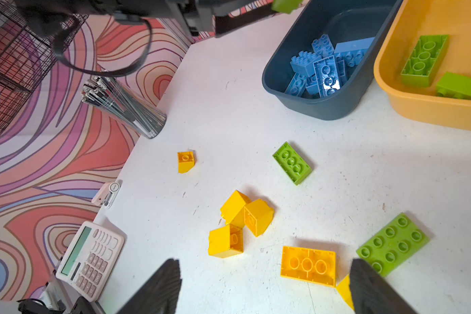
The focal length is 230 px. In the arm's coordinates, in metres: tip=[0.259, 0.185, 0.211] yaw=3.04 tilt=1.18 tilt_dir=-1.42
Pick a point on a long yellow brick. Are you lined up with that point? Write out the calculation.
Long yellow brick: at (308, 265)
Where the gripper would land if lowered vertically: (362, 300)
Gap right in the picture ≈ -0.046 m
Gap up in the picture ≈ 0.033 m
Picture right, in the arm's axes = (cos(yaw), sin(yaw)) = (cos(3.04), sin(3.04)) = (-0.995, 0.101)
Picture up, in the arm's axes = (-sin(yaw), cos(yaw)) = (-0.101, -0.995)
Move = gap right × picture right + gap up × picture up = -0.046 × (-0.995, 0.101) + 0.033 × (-0.101, -0.995) = (0.042, -0.037) m
Goal = tip + move = (0.259, 0.185) + (0.042, -0.037) = (0.301, 0.148) m
Length of the move = √(0.042² + (-0.037)²) = 0.056 m
Lined up (within 0.02 m)? 0.056 ≥ 0.02, so no
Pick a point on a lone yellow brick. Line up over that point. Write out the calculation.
Lone yellow brick: at (186, 161)
Where the gripper would land if lowered vertically: (362, 300)
Gap right in the picture ≈ -0.289 m
Gap up in the picture ≈ 0.241 m
Picture right, in the arm's axes = (cos(yaw), sin(yaw)) = (cos(3.04), sin(3.04)) = (-0.995, 0.101)
Picture up, in the arm's axes = (-sin(yaw), cos(yaw)) = (-0.101, -0.995)
Move = gap right × picture right + gap up × picture up = -0.289 × (-0.995, 0.101) + 0.241 × (-0.101, -0.995) = (0.263, -0.269) m
Goal = tip + move = (0.259, 0.185) + (0.263, -0.269) = (0.522, -0.084) m
Length of the move = √(0.263² + (-0.269)²) = 0.376 m
Lined up already (within 0.02 m)? 0.376 ≥ 0.02, so no
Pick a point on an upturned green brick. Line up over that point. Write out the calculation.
Upturned green brick: at (292, 163)
Where the gripper would land if lowered vertically: (362, 300)
Gap right in the picture ≈ -0.057 m
Gap up in the picture ≈ 0.166 m
Picture right, in the arm's axes = (cos(yaw), sin(yaw)) = (cos(3.04), sin(3.04)) = (-0.995, 0.101)
Picture up, in the arm's axes = (-sin(yaw), cos(yaw)) = (-0.101, -0.995)
Move = gap right × picture right + gap up × picture up = -0.057 × (-0.995, 0.101) + 0.166 × (-0.101, -0.995) = (0.040, -0.171) m
Goal = tip + move = (0.259, 0.185) + (0.040, -0.171) = (0.299, 0.014) m
Length of the move = √(0.040² + (-0.171)²) = 0.176 m
Lined up already (within 0.02 m)? 0.176 ≥ 0.02, so no
